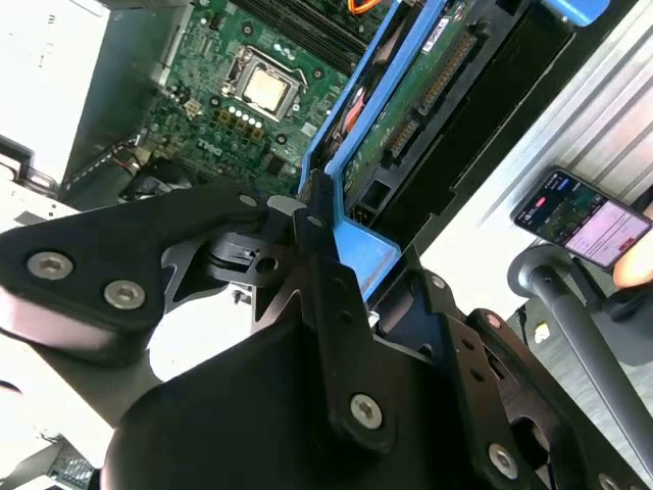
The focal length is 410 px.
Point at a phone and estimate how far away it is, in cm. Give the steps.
Position in the image: (565, 211)
Opposite edges: (566, 248), (598, 190)
Apparent size = sqrt((598 - 566)^2 + (248 - 190)^2) = 66 px
True size ≈ 7.7 cm
Depth = focal length * true size / apparent size = 410 * 7.7 / 66 = 47.8 cm
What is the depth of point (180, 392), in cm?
6.0
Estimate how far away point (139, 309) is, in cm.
6.6
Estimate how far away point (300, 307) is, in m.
0.09
